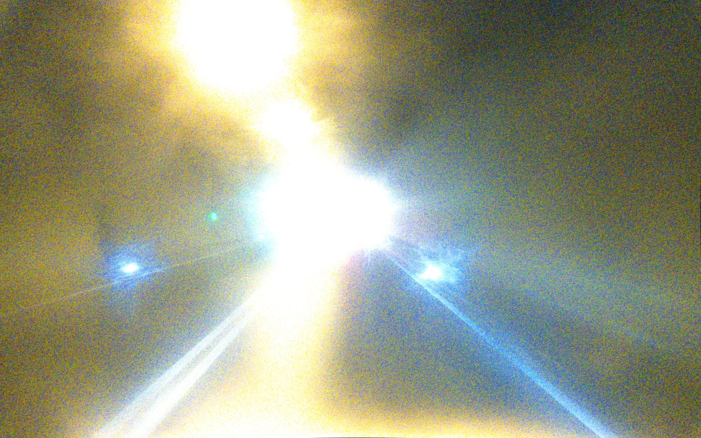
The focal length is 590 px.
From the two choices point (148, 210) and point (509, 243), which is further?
point (148, 210)

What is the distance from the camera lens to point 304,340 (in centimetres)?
764

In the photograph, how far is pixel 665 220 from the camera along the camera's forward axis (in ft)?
22.2

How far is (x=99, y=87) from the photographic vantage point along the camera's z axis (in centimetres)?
1475

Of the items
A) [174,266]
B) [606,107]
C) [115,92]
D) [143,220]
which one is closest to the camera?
[606,107]

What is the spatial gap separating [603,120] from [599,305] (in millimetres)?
2456

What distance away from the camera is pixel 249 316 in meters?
9.40

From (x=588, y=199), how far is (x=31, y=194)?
11338mm

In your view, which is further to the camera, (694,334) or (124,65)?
(124,65)

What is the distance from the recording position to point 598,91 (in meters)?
8.34

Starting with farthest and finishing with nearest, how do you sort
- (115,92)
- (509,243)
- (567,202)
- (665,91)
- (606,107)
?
(115,92), (509,243), (567,202), (606,107), (665,91)

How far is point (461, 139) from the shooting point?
56.0ft

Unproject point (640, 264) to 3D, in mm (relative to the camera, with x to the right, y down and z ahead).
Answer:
(3471, 567, 7185)

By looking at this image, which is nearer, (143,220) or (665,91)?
(665,91)

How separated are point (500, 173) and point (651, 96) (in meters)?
6.93

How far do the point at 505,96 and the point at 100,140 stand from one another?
10843 mm

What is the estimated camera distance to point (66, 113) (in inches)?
549

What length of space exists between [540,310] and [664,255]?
9.92ft

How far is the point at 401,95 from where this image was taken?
57.4 feet

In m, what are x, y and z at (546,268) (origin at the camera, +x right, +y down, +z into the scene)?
(3.27, 0.88, 10.13)

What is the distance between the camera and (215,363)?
20.8 ft

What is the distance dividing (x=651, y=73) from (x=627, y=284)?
8.13 feet

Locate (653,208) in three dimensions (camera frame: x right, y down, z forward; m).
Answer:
(3.54, -0.08, 7.02)
